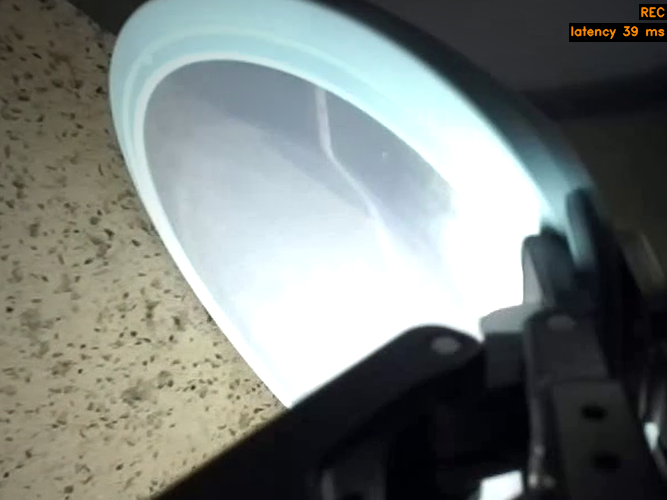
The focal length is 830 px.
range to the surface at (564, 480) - 3.3 inches.
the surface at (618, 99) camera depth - 7.2 inches.
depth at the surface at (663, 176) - 8.1 inches.
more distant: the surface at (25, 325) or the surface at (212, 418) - The surface at (212, 418).
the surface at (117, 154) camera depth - 12.9 inches.
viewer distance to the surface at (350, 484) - 4.0 inches.
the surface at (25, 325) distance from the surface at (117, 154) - 2.8 inches.
